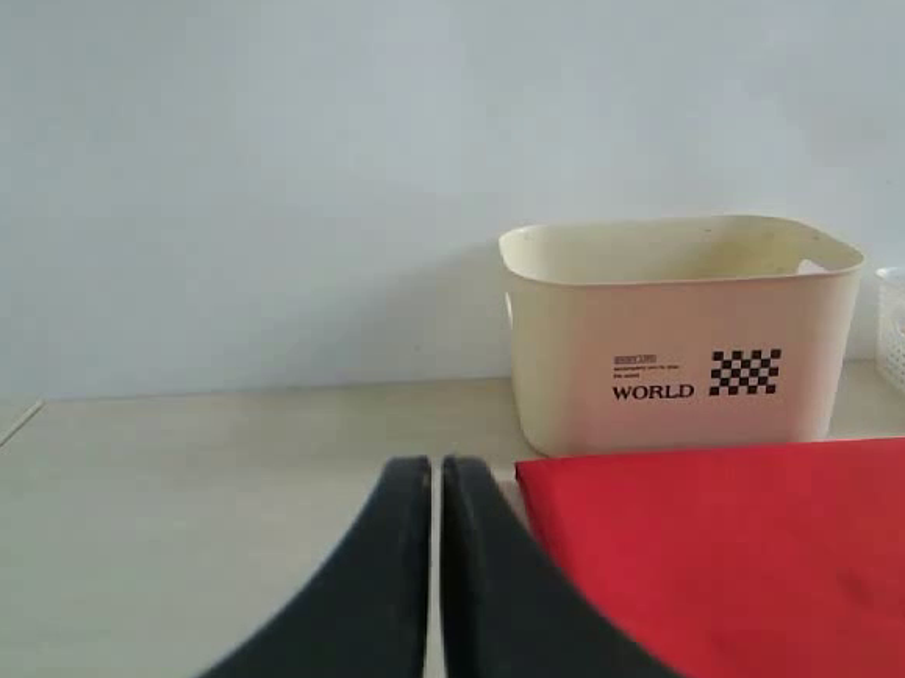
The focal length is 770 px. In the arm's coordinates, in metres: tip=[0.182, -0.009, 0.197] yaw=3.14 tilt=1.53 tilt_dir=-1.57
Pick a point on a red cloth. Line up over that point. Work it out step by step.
Red cloth: at (771, 569)
Spot straight below the gripper: below the image
Offset right in the image ≈ 0.171 m
Offset up in the image ≈ 0.239 m
Image right, in the arm's axes = (cos(yaw), sin(yaw)) = (cos(3.14), sin(3.14)) = (-1.000, 0.002)
Image up, in the arm's axes = (-sin(yaw), cos(yaw)) = (-0.002, -1.000)
Move = offset right × image right + offset up × image up = 0.171 × (-1.000, 0.002) + 0.239 × (-0.002, -1.000) = (-0.171, -0.239) m
New position = tip + move = (0.182, -0.009) + (-0.171, -0.239) = (0.011, -0.248) m
Length of the move = √((-0.171)² + (-0.239)²) = 0.294 m
Lined up to begin with (within 0.02 m)? 0.294 ≥ 0.02, so no
